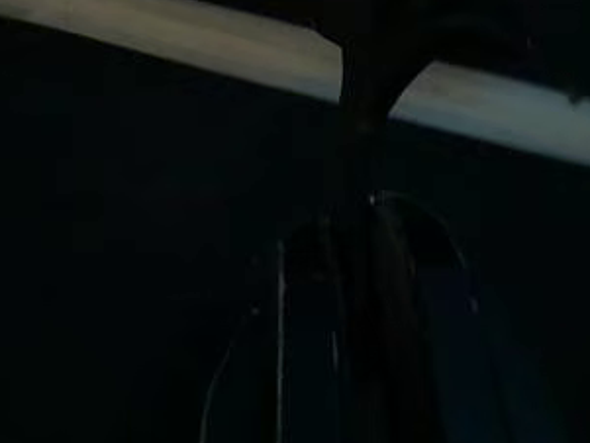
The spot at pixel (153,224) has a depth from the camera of 70.0 cm.
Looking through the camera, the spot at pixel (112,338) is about 68.0 cm away.
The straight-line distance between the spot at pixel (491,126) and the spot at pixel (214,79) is 25.4 cm.
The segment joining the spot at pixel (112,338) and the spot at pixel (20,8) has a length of 33.0 cm.
